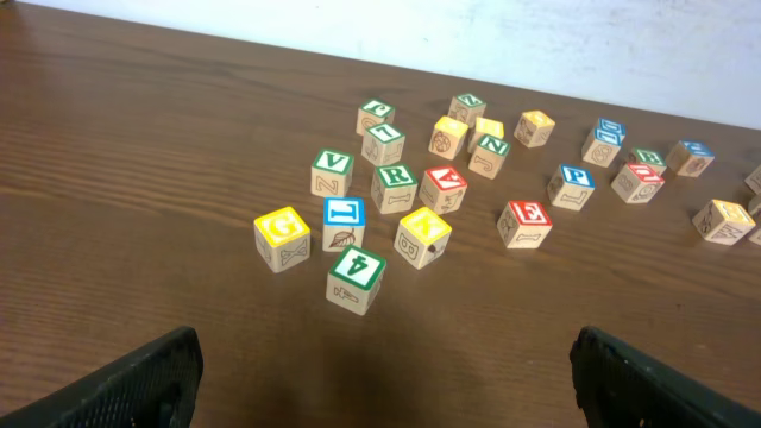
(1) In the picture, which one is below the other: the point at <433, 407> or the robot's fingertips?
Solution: the point at <433, 407>
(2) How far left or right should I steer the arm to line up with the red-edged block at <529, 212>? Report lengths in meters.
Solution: right by 0.123m
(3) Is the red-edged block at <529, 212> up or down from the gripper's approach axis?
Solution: down
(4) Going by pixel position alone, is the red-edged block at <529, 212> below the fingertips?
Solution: no
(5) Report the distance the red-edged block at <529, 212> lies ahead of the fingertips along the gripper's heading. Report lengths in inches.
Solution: 8.7in
